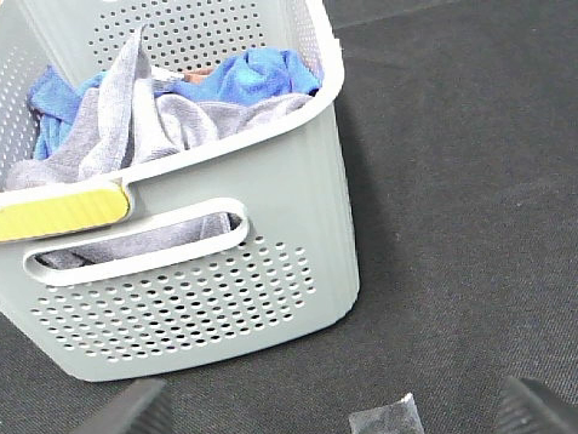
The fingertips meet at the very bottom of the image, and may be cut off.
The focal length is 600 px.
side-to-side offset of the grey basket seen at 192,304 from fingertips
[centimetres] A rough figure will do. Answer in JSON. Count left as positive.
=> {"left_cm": 8}
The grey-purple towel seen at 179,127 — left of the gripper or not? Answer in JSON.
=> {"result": true}
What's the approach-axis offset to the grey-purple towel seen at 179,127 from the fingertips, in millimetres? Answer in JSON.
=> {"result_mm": 350}
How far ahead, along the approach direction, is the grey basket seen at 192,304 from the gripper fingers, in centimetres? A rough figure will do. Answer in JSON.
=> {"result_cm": 24}
